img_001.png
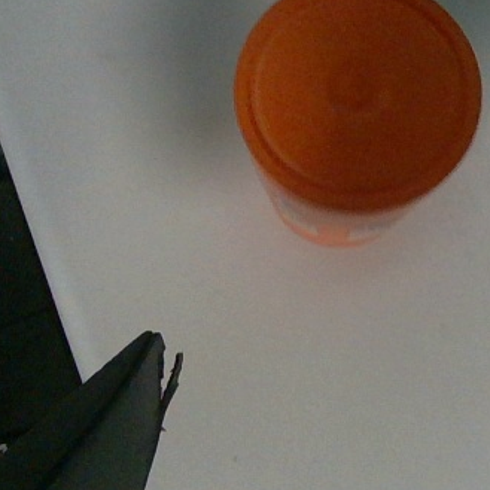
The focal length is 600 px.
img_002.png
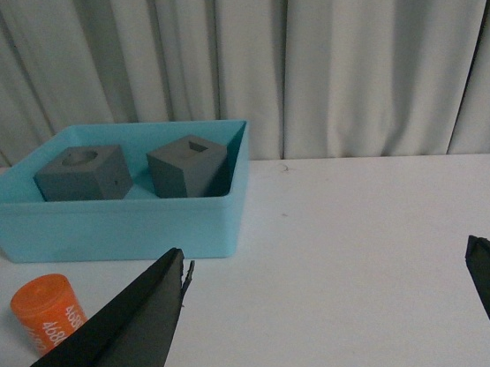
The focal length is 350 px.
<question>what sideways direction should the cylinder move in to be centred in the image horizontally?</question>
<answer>Right.</answer>
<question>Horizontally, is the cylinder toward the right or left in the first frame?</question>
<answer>Right.</answer>
